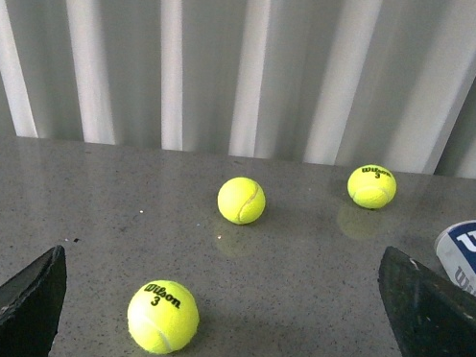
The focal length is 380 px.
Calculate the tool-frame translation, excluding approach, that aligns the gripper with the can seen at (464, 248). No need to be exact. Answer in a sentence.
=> Move the gripper 11 inches right and 8 inches down.
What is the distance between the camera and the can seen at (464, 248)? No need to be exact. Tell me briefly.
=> Around 16 inches.
